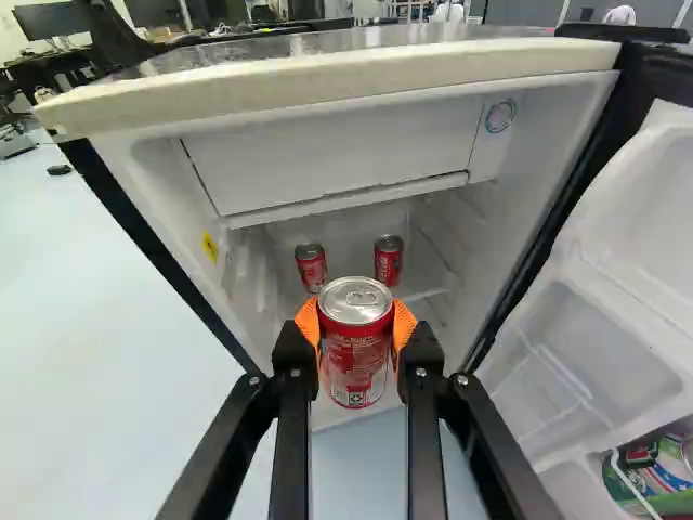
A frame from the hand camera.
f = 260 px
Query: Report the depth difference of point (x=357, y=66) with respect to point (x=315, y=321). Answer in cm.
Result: By about 3.3 centimetres.
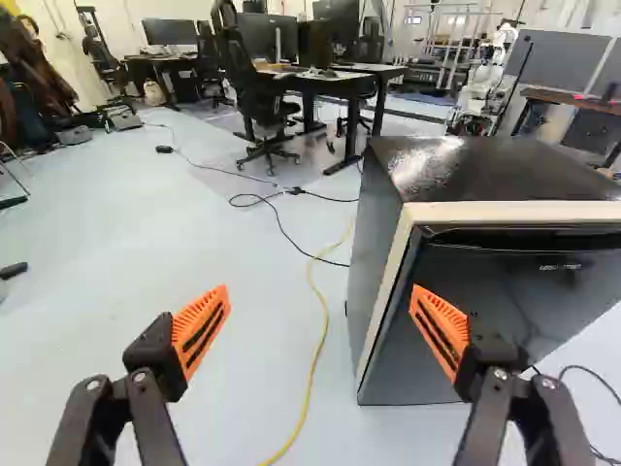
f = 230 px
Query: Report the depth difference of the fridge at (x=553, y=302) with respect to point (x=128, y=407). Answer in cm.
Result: By about 33.3 centimetres.
